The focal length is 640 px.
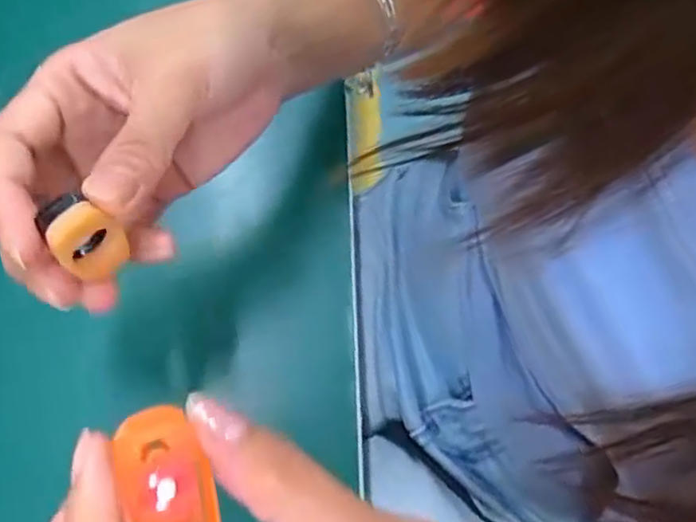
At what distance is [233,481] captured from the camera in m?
0.166

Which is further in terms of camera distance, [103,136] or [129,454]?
[103,136]

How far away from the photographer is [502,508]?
1.322 feet

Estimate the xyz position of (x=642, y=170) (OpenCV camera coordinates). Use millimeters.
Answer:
(92, -30, 211)

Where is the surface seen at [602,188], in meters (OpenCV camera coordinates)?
(0.082, -0.025, 0.219)

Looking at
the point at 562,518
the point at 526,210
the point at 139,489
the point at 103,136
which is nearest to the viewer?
the point at 139,489

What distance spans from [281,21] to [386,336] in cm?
25.3

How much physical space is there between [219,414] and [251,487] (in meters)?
0.019

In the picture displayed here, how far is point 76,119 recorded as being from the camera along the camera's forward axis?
20.2cm

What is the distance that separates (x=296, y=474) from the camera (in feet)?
0.548

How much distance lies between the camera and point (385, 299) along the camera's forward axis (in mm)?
448

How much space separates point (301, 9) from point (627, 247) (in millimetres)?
153

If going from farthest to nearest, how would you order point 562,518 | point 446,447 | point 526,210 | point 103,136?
1. point 446,447
2. point 562,518
3. point 526,210
4. point 103,136

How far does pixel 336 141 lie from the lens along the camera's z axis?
399mm

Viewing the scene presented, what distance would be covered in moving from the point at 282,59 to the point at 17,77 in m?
0.339

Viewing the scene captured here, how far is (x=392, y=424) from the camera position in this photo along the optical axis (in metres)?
0.460

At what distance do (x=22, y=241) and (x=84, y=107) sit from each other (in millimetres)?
61

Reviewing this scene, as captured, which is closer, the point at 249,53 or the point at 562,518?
the point at 249,53

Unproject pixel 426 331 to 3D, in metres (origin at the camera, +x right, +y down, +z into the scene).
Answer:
(0.048, 0.043, 0.429)

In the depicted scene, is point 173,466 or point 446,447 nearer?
point 173,466

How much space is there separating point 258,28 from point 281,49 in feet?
0.039

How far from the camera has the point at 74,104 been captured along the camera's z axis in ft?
0.653

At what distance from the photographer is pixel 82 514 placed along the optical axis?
0.462 feet
